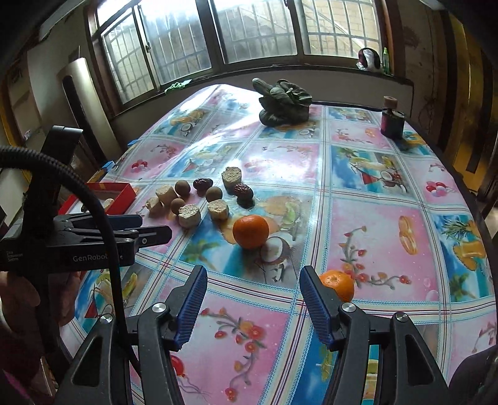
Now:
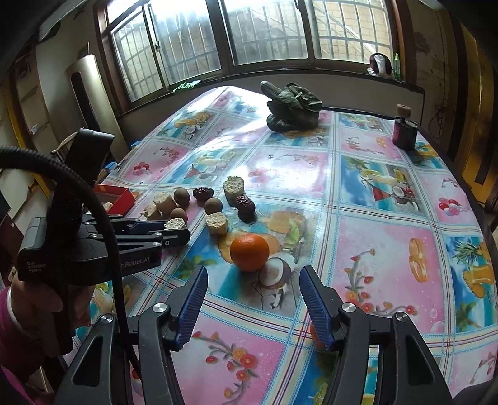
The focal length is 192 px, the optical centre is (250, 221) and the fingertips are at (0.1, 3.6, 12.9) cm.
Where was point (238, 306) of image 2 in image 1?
[243, 282]
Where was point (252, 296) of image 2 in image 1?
[255, 271]
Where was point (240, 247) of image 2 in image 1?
[242, 226]
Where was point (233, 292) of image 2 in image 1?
[237, 269]
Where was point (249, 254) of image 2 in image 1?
[251, 233]
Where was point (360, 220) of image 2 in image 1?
[352, 201]
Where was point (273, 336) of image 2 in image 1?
[278, 307]
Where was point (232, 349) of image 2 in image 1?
[240, 322]
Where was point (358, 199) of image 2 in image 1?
[349, 183]
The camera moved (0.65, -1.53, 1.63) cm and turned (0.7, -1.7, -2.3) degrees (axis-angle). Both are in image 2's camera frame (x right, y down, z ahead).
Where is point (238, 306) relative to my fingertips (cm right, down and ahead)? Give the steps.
In image 1: (243, 282)
Lens distortion: too large to triangulate
Depth by eye ≈ 15.4 cm
Right of the camera ≈ -1.0 cm
Down from the camera ≈ 7.3 cm
From the fingertips = (right, down, depth) − fingertips = (-1.0, 7.3, 15.4) − (0.1, 3.6, 12.9) = (-1.1, 3.7, 2.5) cm
Between the fingers? no
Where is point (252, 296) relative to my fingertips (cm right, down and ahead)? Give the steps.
In image 1: (255, 271)
Lens distortion: too large to triangulate
Depth by eye ≈ 15.9 cm
Right of the camera ≈ 0.2 cm
Down from the camera ≈ 6.5 cm
From the fingertips = (right, down, depth) − fingertips = (0.2, 6.5, 15.9) − (0.1, 3.6, 12.9) = (0.1, 2.9, 3.0) cm
Between the fingers? no
